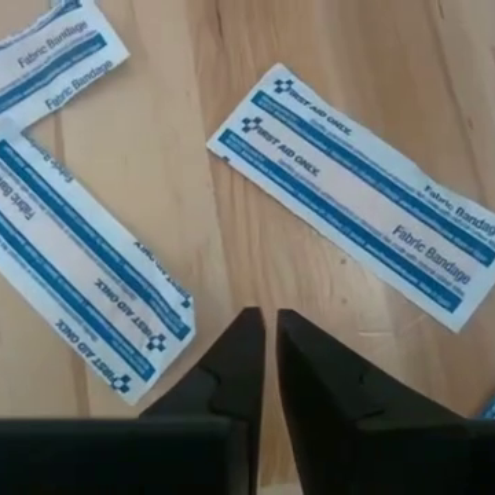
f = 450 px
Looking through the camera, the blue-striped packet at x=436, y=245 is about 5.1 inches away.
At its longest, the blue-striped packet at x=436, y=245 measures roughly 3.7 inches.
